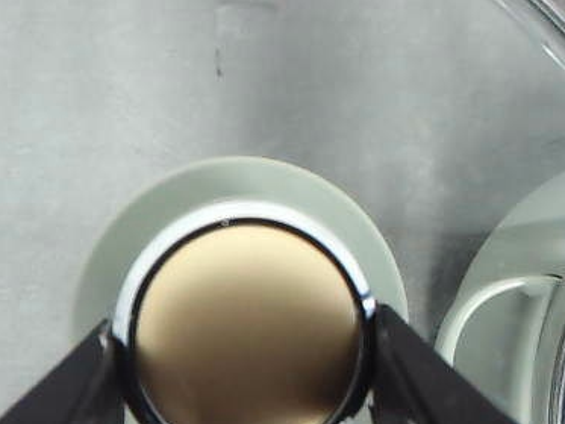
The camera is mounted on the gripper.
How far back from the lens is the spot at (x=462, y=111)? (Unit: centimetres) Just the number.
38.7
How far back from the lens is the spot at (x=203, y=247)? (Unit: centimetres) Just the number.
9.6
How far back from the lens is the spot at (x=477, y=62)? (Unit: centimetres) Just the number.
38.8
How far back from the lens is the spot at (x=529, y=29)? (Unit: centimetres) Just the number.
17.3
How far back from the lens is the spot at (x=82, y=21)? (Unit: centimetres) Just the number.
38.5
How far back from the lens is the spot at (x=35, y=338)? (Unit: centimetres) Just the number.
37.3
